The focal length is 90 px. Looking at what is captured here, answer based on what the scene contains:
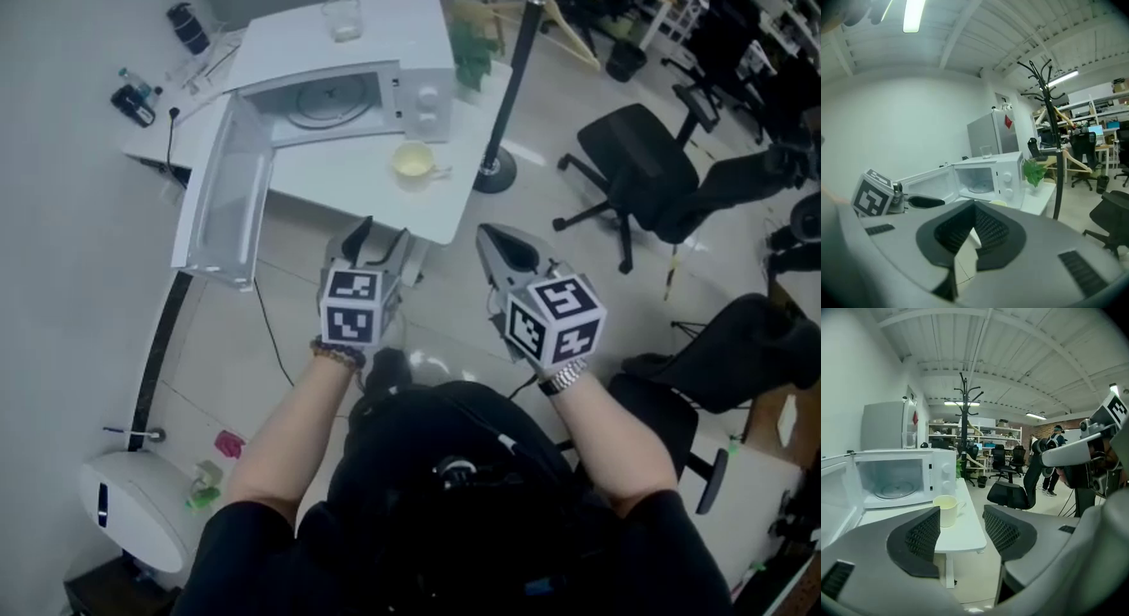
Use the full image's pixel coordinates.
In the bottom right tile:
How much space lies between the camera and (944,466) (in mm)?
346

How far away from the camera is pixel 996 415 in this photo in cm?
399.4

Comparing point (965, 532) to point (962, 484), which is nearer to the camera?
point (965, 532)

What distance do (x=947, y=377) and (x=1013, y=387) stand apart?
6.146ft

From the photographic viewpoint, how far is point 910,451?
29.4 centimetres

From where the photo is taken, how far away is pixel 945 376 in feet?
5.28

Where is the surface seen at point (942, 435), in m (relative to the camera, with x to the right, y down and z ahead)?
(-1.231, -1.043, 3.278)

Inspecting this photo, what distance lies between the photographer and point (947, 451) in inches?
14.15

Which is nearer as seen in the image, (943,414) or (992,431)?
(943,414)

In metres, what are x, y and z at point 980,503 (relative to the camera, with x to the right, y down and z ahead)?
(0.109, 0.802, 1.667)

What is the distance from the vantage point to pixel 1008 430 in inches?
155.33

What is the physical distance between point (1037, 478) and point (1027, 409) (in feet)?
15.13

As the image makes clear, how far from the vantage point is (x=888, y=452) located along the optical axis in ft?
0.80

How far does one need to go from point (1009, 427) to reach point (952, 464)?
4.20m

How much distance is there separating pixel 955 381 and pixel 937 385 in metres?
0.61

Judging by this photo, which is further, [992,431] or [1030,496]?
[992,431]

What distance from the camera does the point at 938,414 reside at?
3373mm
